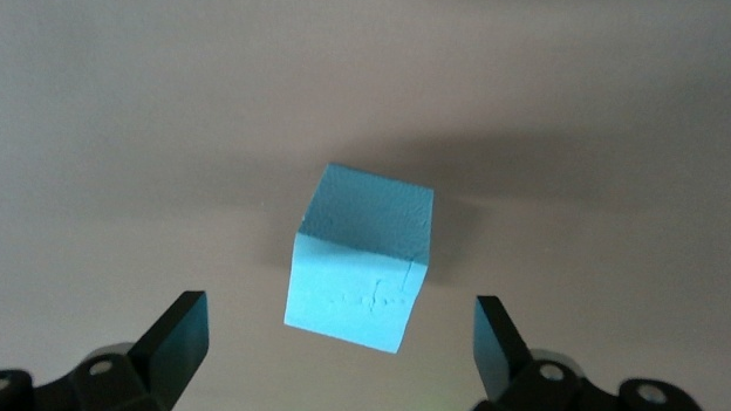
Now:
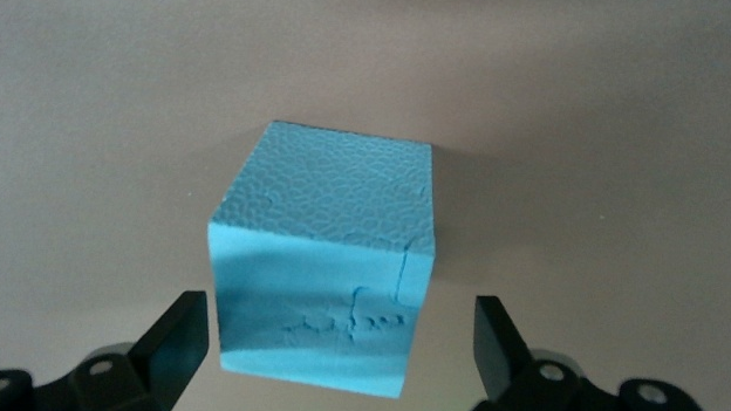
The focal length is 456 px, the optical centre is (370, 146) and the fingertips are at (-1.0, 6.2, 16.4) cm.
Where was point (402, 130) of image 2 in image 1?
[415, 179]
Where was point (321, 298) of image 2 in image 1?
[356, 284]
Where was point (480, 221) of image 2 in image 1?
[462, 244]
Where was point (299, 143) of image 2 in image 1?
[347, 182]
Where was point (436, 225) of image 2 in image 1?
[431, 246]
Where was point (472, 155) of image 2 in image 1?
[461, 201]
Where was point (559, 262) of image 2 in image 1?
[515, 278]
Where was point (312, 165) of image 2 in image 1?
[356, 198]
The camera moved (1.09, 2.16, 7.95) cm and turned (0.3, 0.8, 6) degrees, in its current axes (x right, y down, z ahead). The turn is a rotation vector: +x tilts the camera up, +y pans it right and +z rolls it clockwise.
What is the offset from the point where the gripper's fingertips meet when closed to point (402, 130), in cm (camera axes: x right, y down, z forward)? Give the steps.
In image 1: (415, 179)
Lens distortion: small
Corrected for the turn = (415, 179) rotated by (-0.3, -0.8, -6) degrees = (412, 177)
Shift in y = 177 - 130 = 47 px
Pixels from centre = 177 - 146 = 31 px
Depth = (focal length · move down - pixels from centre · move ahead) / shift = (456 · 2.16 - 31 · 7.95) / 47 = (984.96 - 246.45) / 47 = 738.51 / 47 = 15.7 cm
Right of the camera = (x - centre x) · depth / focal length = (402 - 370) · 15.7 / 456 = 1.1 cm
Down from the camera = (y - centre y) · depth / focal length = (130 - 146) · 15.7 / 456 = -0.6 cm
Offset = (right, down, depth) - fingertips = (1.1, -0.6, 15.7) - (-1.0, 6.2, 16.4) = (2.1, -6.8, -0.7) cm
Is that point where the fingertips would close? no
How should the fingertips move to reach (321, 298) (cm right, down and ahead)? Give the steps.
In image 1: (356, 284)
Lens distortion: small
Corrected for the turn = (356, 284) rotated by (-0.3, -0.8, -6) degrees = (364, 288)
Shift in x = 364 - 321 = 43 px
Pixels from centre = 364 - 370 = -6 px
Depth = (focal length · move right - pixels from centre · move ahead) / shift = (456 · 1.09 - (-6) · 7.95) / 43 = (497.04 - (-47.7)) / 43 = 544.74 / 43 = 12.7 cm
Right of the camera = (x - centre x) · depth / focal length = (321 - 370) · 12.7 / 456 = -1.4 cm
Down from the camera = (y - centre y) · depth / focal length = (298 - 146) · 12.7 / 456 = 4.2 cm
Offset = (right, down, depth) - fingertips = (-1.4, 4.2, 12.7) - (-1.0, 6.2, 16.4) = (-0.4, -2.0, -3.7) cm
Is that point where the fingertips would close? no
